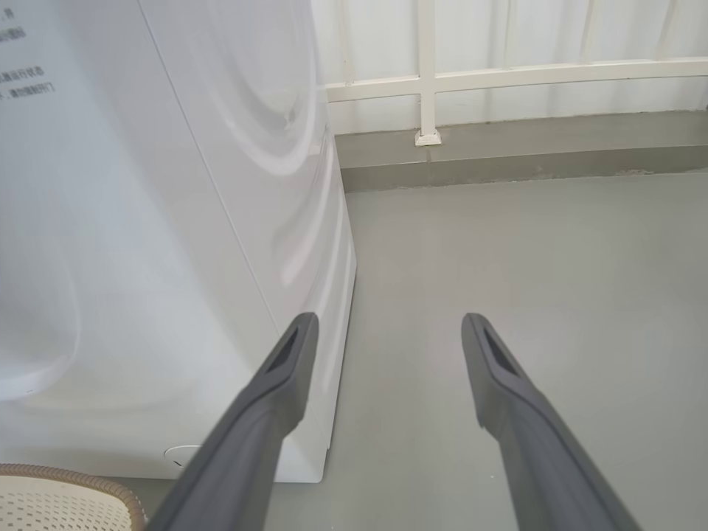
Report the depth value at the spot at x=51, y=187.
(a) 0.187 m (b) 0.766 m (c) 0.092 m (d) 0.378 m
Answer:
a
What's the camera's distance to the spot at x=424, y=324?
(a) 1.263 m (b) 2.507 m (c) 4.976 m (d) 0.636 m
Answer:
d
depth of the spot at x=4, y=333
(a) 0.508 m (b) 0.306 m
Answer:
b
